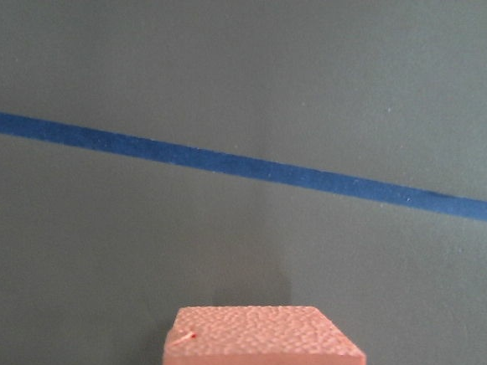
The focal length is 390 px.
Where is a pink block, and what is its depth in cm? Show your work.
Position in the image: (252, 353)
Opposite edges: (163, 354), (363, 354)
Apparent span = 363 − 163 = 200 px
Physical span ≈ 5.8 cm
Distance from the camera = focal length × physical span ÷ apparent span = 390 × 5.8 ÷ 200 = 11.3 cm
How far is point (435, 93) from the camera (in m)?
0.20
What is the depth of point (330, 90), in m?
0.19
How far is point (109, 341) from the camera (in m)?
0.18
